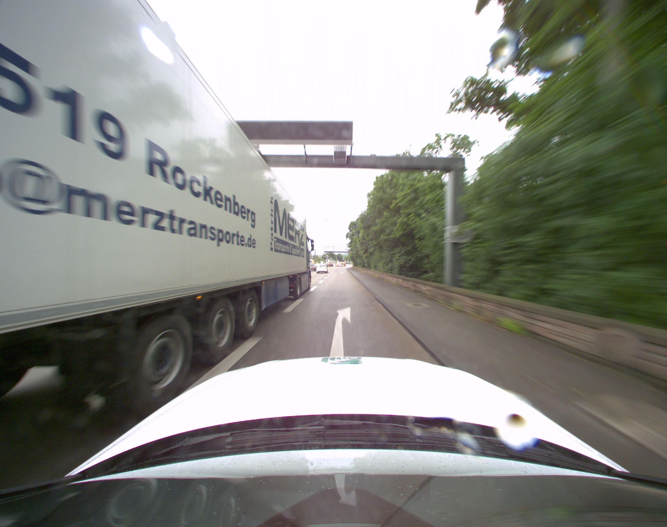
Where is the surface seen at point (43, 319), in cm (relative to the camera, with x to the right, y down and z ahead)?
(-176, 34, 150)

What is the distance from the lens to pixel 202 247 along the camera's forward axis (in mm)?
3262

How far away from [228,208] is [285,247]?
13.1 feet

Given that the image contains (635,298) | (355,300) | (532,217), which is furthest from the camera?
(355,300)

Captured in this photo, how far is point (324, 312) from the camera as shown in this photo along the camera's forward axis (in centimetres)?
785

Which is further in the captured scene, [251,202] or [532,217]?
[532,217]

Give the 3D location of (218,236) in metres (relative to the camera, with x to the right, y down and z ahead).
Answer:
(-1.77, -0.37, 3.68)

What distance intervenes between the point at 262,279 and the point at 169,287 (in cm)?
314

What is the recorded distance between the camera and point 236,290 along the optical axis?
13.6ft

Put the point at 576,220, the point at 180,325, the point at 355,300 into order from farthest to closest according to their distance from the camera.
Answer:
the point at 355,300 → the point at 576,220 → the point at 180,325

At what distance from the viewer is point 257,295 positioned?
5.69m

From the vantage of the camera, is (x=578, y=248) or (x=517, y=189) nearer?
(x=578, y=248)

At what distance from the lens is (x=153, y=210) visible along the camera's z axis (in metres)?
2.40

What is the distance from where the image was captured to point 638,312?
11.7 ft

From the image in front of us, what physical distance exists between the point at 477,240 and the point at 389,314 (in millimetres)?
4759

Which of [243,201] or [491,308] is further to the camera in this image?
[491,308]

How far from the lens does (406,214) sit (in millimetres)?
14623

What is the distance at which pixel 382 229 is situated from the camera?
779 inches

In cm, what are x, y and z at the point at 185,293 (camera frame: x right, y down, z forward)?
(-178, 37, 290)

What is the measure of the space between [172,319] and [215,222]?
4.75ft

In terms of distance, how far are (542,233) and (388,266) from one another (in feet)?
55.7

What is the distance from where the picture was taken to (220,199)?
3.79 metres

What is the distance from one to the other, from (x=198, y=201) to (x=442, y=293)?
7.95 m
